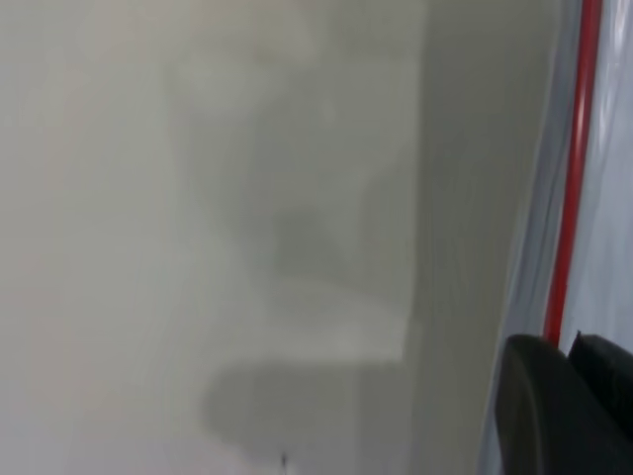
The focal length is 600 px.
Can you see whether the point at 613,383 or the point at 369,297 is farther from the camera? Answer: the point at 369,297
Can you see whether the point at 258,317 or the point at 522,357 is farther from the camera? Answer: the point at 258,317
depth of the point at 256,401
(in centimetres) Answer: approx. 22.5 cm
distance from camera to the point at 70,378? (in centimetres) Answer: approx. 22.6 cm
From where this photo was taken, how far away is the point at 55,285? (in centimetres) Answer: approx. 23.6 cm
Work out how far the point at 522,357 is from the point at 55,285. (in centimetres) Answer: approx. 18.6 cm
how far is the point at 369,297 from the point at 256,401 in real life
(in centimetres) Answer: approx. 5.8 cm
